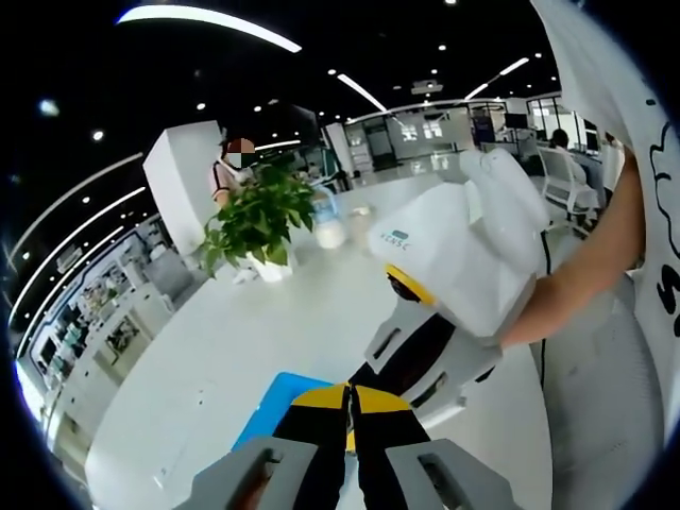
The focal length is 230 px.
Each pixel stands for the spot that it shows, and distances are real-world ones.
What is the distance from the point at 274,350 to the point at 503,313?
429 millimetres

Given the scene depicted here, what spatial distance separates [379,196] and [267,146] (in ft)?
15.38

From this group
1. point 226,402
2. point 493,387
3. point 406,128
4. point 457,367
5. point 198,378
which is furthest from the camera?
point 406,128

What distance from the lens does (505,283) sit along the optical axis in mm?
73

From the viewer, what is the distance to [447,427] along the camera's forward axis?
0.21 meters

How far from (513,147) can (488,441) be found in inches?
189.51

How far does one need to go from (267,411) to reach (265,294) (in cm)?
41.7

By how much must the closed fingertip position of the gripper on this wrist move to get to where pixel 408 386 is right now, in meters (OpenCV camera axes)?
(0.030, 0.007, 0.004)

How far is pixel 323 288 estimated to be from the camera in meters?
0.56

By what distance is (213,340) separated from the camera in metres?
0.51

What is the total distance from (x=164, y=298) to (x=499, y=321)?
2.38m

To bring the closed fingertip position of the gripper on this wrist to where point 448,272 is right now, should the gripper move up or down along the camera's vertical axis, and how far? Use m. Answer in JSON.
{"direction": "up", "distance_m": 0.060}

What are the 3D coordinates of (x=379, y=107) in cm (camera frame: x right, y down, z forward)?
(68.8, -426.3, 450.4)

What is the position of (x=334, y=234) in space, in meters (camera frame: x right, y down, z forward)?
(-0.061, -0.137, 0.733)

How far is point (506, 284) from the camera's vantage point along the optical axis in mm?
73

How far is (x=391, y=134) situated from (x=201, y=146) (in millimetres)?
4454

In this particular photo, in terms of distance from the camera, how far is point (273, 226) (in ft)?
1.84

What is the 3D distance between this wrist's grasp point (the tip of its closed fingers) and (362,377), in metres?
0.03

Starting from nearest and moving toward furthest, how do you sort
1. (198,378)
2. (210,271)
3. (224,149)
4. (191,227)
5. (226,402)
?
(226,402) → (198,378) → (210,271) → (224,149) → (191,227)

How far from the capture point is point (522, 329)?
0.10 meters

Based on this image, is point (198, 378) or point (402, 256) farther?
point (198, 378)

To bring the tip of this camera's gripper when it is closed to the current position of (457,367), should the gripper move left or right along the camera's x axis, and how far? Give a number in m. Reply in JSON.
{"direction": "right", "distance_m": 0.052}

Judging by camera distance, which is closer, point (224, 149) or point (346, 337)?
point (346, 337)

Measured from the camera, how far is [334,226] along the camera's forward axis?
0.72m

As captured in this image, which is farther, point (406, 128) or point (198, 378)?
point (406, 128)

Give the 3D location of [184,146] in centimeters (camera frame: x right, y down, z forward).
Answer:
(-226.7, -174.7, 199.8)

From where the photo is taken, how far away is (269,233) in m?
0.56
